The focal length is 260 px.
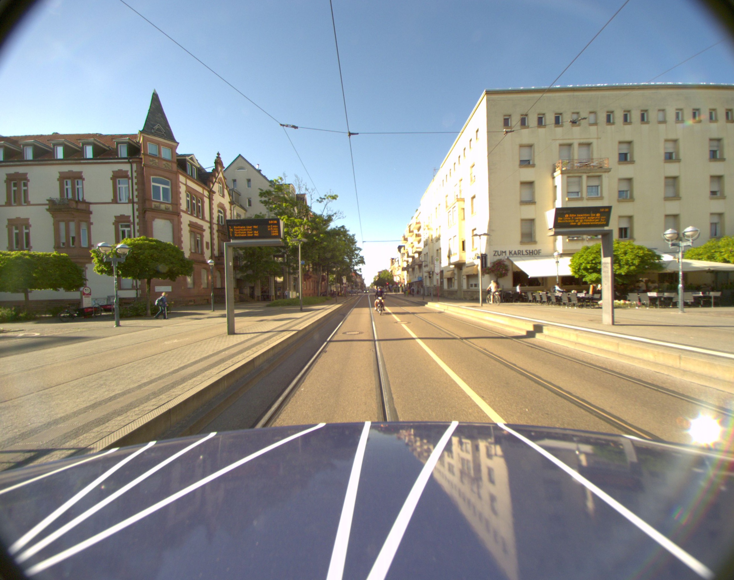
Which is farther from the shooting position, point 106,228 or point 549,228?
point 106,228

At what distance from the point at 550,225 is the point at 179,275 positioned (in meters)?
22.6

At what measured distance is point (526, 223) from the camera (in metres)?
22.9

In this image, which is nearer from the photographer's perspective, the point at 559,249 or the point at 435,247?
the point at 559,249

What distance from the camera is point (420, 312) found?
668 inches

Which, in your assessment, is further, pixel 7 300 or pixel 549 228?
pixel 7 300

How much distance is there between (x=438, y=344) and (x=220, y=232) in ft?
107

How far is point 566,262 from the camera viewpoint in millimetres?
21435

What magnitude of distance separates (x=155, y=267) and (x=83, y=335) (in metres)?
6.25

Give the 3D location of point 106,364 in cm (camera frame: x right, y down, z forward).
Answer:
(-580, 158, 571)

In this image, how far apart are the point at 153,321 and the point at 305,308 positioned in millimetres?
9114

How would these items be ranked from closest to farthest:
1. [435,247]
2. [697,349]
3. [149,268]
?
[697,349] → [149,268] → [435,247]

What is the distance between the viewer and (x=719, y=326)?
8.57m

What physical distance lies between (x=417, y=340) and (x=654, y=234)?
28493 millimetres

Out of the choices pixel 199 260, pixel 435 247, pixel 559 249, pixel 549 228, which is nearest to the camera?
pixel 549 228

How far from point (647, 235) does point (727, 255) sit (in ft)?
22.9

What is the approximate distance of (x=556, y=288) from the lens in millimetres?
18867

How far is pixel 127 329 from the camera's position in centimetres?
1210

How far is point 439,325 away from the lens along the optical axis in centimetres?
1107

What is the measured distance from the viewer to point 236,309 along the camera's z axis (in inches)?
857

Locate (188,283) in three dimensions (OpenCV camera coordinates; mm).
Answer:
(-18561, -916, 26540)

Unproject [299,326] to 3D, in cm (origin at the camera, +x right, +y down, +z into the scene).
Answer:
(-261, 126, 981)

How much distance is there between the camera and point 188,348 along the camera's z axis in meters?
6.82
